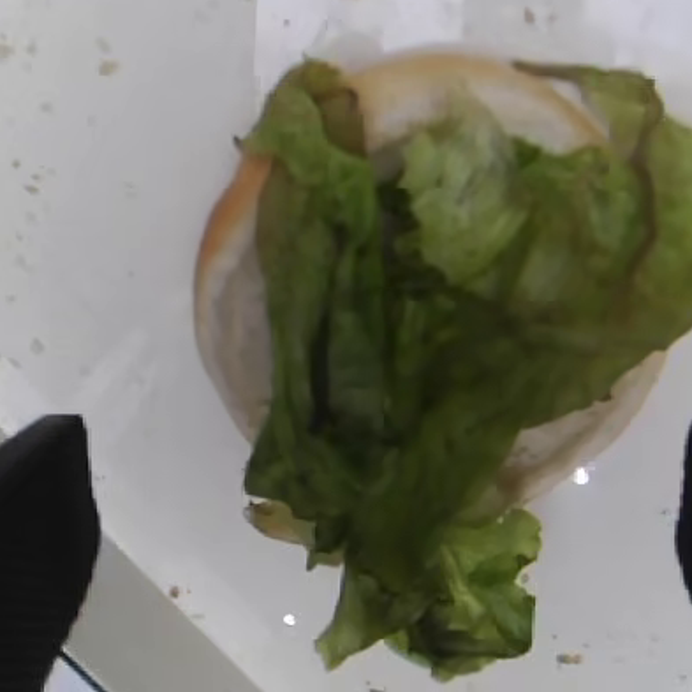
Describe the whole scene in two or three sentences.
A round piece of bread, like half a bun, is topped with a pile of green leaves that hang over its edges. It sits on a glossy white surface dotted with small crumbs. Dark gripper fingers show at the left and right edges of the photo.

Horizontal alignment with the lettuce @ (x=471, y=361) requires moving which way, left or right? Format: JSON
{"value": "right"}

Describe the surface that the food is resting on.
The food is on a smooth, shiny white surface.

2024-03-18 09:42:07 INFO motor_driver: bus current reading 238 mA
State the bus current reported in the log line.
The reported bus current is 238 mA.

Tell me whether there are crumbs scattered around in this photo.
Yes, there are crumbs.

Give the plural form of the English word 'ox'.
Oxen

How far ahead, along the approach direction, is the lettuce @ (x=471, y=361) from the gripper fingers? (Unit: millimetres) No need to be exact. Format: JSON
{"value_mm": 25}

